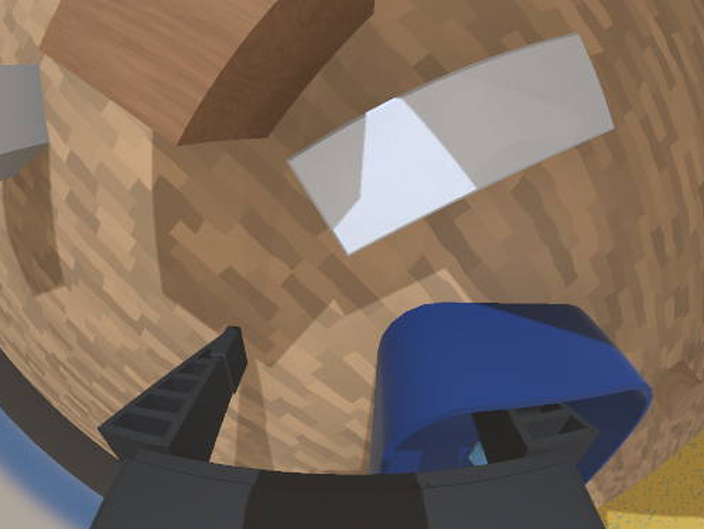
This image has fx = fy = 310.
(1) Under 2 centimetres from the camera, the cube at (208, 34)?
Solution: no
(2) nearer the camera? the spot at (328, 402) or the block at (451, 139)
Solution: block at (451, 139)
(3) How far away from the viewer does the spot at (259, 290) sit? (in centimetres) Leave out the unit.
Solution: 13.1
(4) please estimate depth for the spot at (488, 212)
(in centimetres) Leave out the unit.
Solution: 11.4
